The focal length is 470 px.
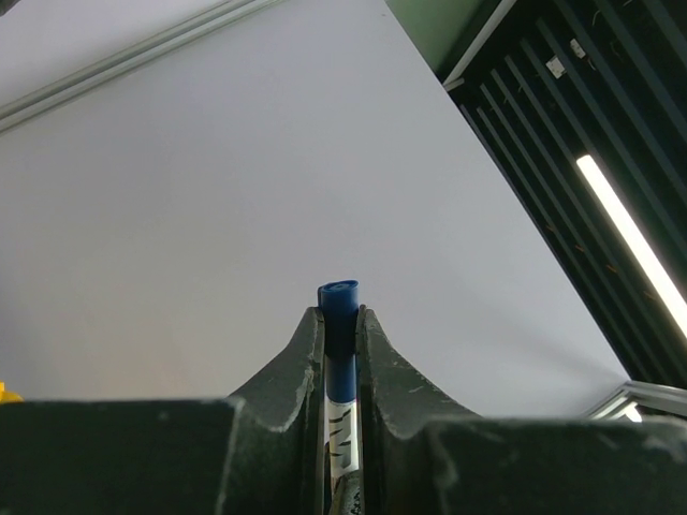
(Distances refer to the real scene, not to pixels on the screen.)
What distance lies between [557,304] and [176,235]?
0.73 meters

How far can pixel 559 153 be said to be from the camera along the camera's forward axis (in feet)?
8.25

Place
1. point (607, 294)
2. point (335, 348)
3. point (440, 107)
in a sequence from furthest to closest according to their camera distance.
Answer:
point (607, 294), point (440, 107), point (335, 348)

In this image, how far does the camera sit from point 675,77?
1.80m

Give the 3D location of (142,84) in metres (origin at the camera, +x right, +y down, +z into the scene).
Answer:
(-0.377, -0.324, 0.860)

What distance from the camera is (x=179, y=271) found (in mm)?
824

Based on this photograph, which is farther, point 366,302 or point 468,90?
point 468,90

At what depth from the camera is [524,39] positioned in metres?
2.28

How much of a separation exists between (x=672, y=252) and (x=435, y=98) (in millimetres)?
1906

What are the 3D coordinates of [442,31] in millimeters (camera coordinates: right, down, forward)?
(524, -1193, 2438)

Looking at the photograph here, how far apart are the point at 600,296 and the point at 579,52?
145.4cm

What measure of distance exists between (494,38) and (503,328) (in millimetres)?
2061

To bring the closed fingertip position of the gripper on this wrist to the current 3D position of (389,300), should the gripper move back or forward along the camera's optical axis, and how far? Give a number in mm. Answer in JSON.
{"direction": "forward", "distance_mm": 712}

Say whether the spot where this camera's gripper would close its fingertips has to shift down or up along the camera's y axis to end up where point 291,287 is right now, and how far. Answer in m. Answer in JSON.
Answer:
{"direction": "down", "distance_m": 0.034}

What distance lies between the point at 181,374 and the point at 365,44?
0.72m

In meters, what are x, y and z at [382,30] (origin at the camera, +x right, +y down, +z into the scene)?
(0.079, -0.458, 0.933)

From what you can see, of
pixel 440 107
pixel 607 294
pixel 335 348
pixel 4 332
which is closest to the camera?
pixel 335 348

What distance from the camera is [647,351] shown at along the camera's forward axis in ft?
8.77

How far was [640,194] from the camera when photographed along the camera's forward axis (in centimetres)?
222.1

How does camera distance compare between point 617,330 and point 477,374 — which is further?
point 617,330

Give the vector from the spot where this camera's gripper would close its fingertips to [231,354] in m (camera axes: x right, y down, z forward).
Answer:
(-0.197, 0.152, 0.666)

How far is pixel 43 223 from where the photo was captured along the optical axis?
0.81 meters

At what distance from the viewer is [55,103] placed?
826mm

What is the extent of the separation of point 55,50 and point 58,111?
0.381ft

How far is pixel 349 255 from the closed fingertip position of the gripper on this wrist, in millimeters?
715

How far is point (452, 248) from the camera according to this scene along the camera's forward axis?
0.89m

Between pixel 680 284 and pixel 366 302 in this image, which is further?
pixel 680 284
